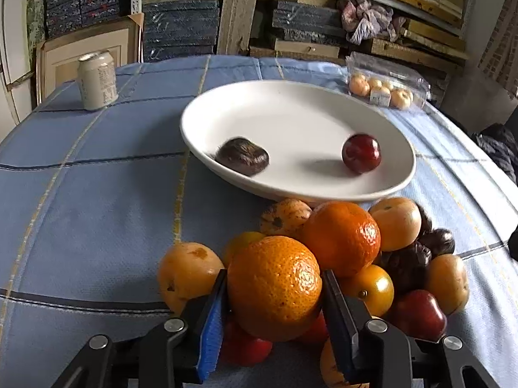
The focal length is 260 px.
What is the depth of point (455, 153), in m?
0.364
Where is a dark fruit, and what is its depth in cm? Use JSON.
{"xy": [242, 157], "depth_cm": 21.4}
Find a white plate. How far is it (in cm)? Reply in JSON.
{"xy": [297, 120], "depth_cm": 33.0}
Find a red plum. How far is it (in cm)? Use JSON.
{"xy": [361, 153], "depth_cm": 23.8}
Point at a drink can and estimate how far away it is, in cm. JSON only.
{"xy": [97, 80], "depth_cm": 28.7}
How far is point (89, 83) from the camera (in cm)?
28.4
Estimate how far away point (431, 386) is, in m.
0.058
